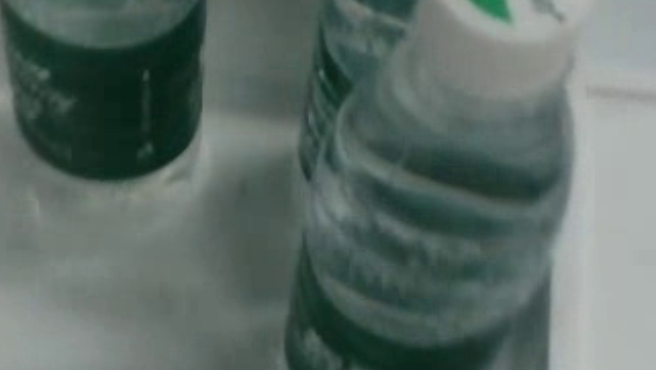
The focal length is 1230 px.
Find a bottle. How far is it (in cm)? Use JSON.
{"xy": [442, 185], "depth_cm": 25.6}
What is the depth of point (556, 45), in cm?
22.5
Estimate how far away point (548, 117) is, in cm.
24.6
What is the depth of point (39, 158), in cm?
38.3
